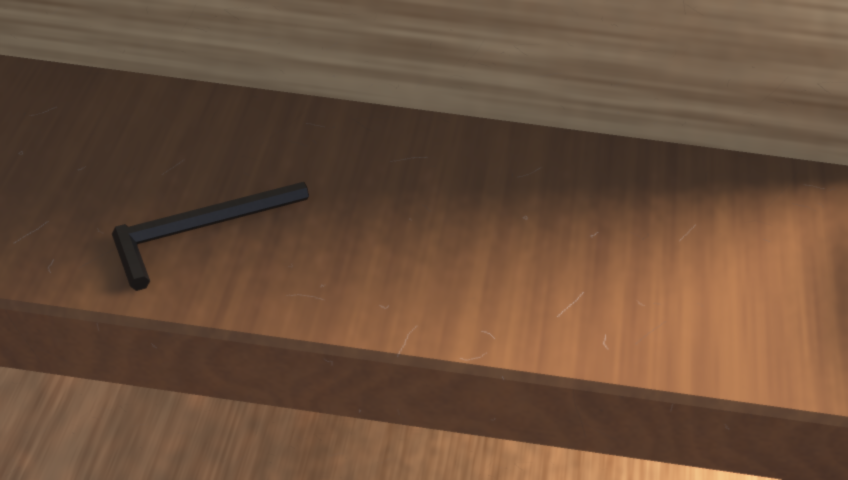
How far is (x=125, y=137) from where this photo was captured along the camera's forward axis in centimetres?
39.8

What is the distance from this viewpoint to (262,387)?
35.5 centimetres

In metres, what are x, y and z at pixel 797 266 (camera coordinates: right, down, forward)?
(0.107, 0.008, 0.365)

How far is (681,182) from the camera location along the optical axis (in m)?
0.389

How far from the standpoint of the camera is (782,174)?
1.289ft

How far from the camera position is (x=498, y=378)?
1.102 ft

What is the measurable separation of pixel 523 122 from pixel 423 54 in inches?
1.55

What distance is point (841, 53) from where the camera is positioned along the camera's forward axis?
1.211 ft

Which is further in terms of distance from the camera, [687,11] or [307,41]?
[307,41]

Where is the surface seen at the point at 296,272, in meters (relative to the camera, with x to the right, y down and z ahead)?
(-0.036, 0.009, 0.359)

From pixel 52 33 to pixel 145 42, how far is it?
1.24 inches

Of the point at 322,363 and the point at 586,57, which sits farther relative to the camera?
the point at 586,57

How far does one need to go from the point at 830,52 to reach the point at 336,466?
894mm

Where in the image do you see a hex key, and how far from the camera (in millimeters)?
[192, 222], 366 millimeters

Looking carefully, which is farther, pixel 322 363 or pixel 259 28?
pixel 259 28

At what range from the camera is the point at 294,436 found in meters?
1.222

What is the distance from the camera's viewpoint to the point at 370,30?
0.392 metres

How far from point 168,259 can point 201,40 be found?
0.083 m
